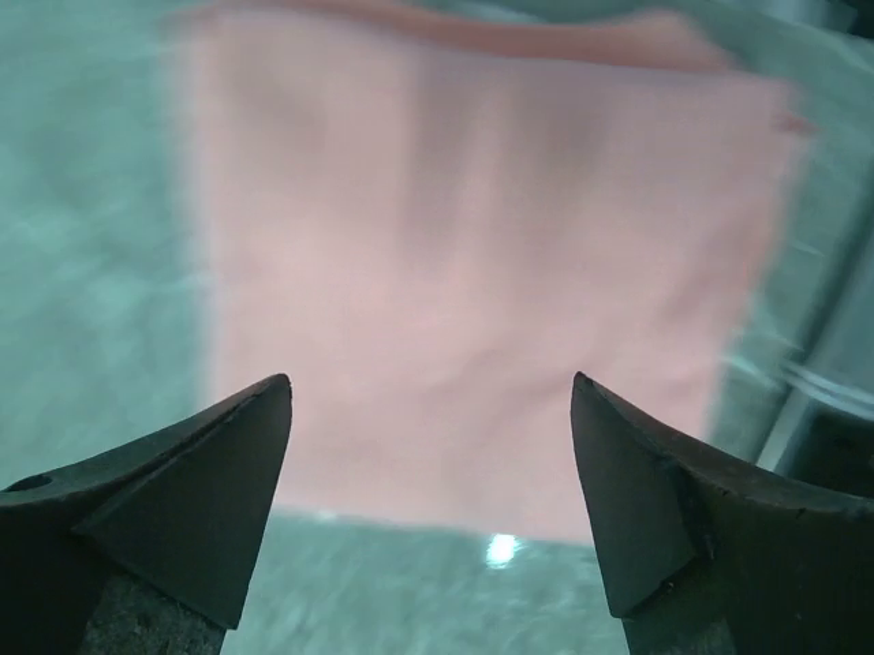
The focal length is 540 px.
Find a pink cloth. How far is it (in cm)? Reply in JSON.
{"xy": [447, 225], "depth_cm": 23.8}
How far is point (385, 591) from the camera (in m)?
0.30
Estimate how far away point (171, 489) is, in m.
0.09
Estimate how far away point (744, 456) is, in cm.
26.4
